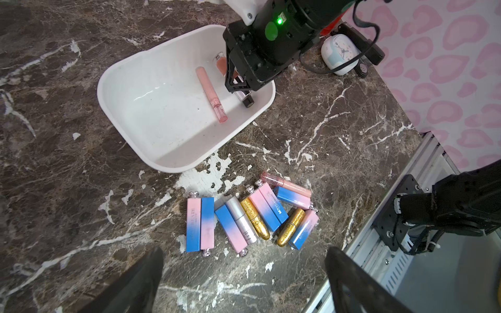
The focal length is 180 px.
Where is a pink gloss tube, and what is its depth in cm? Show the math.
Position in the image: (202, 75)
Edge pixels: (198, 67), (224, 122)
Size in the image = sqrt((224 - 198)**2 + (122 - 67)**2) = 61 px
Actual size ~ 10.7 cm
Distance = focal length * actual size / size in the image = 180 * 10.7 / 61 = 31.6 cm
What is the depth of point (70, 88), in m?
0.265
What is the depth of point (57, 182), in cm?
23.3
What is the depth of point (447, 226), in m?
0.333
